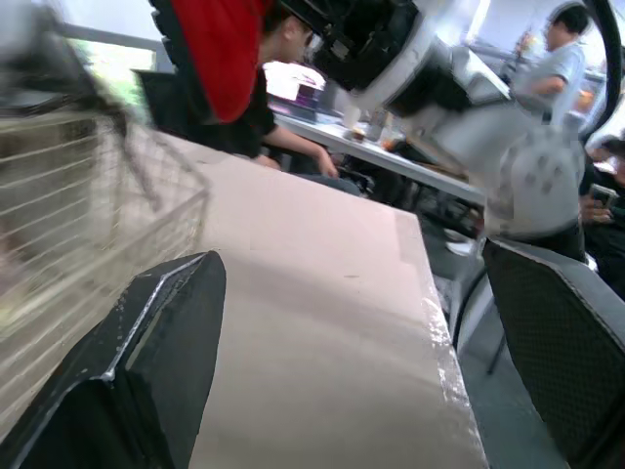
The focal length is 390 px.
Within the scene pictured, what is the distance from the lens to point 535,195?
0.732ft

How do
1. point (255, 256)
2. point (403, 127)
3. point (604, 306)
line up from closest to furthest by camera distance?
point (604, 306), point (403, 127), point (255, 256)

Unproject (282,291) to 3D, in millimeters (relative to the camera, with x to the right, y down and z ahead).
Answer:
(-32, 58, 364)

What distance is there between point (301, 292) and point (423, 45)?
245 millimetres

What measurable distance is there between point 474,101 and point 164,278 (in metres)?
0.20

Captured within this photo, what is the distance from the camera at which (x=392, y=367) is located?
0.31 meters

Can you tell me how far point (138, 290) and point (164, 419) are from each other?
2.3cm

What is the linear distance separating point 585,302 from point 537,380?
0.02 meters

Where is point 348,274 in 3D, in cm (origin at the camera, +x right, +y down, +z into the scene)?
(3.5, 4.9, 43.3)

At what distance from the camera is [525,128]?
21.3 centimetres

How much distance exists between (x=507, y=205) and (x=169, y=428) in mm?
221

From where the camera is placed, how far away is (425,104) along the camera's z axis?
0.706 feet

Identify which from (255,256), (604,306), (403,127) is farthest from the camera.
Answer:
(255,256)

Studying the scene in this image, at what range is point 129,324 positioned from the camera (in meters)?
0.06

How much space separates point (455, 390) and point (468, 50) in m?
0.25

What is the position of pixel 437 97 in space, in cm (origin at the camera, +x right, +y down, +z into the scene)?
(6.5, -7.2, 21.2)

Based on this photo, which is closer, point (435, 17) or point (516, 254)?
point (516, 254)

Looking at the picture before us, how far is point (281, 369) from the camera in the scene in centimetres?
27.5

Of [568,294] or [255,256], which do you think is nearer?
[568,294]

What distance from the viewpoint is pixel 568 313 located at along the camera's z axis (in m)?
0.07

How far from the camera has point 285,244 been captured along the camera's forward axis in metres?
0.45

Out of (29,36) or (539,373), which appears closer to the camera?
(539,373)

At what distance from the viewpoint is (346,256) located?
1.542 ft
